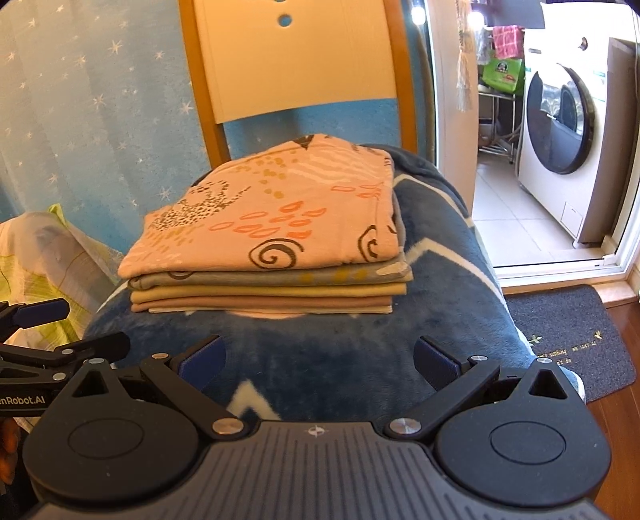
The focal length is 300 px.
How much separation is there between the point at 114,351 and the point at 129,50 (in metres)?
0.600

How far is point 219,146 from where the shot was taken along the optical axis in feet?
1.652

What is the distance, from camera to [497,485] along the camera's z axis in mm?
35

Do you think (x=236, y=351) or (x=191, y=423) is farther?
(x=236, y=351)

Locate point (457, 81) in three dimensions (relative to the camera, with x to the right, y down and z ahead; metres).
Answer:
(0.238, -0.332, 0.400)

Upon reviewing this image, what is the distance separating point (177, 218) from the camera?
289 mm

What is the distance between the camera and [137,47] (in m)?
0.381

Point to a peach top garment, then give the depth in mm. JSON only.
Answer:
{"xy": [276, 216], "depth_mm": 244}

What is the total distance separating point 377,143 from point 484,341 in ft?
1.443

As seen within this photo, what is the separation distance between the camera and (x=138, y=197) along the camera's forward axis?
1.921ft

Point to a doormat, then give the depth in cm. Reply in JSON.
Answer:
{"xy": [571, 331], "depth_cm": 59.9}

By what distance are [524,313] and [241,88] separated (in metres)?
0.871

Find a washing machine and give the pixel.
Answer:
(559, 120)

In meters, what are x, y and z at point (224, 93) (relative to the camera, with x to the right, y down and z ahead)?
(-0.166, -0.316, 0.439)

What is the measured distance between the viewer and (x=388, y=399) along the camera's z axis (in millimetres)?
177

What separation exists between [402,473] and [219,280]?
0.210 m

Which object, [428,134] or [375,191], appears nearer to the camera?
[375,191]

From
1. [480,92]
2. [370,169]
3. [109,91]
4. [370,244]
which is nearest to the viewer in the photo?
[370,244]

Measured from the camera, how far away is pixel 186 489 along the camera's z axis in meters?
0.037

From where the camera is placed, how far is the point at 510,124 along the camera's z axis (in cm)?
145.5
